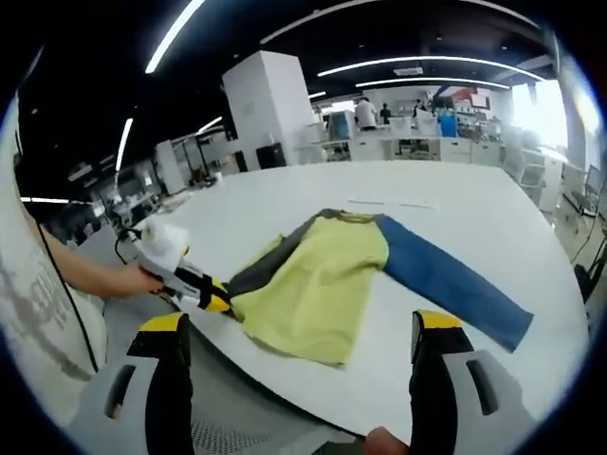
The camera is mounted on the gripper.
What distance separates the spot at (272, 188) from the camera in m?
about 1.02 meters
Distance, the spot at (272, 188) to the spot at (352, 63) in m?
about 4.82 meters
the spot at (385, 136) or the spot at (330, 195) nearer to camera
the spot at (330, 195)
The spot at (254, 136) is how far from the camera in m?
about 3.13 meters
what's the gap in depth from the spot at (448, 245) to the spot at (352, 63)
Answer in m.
about 3.23 meters
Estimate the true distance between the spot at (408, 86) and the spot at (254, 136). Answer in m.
about 6.97 meters
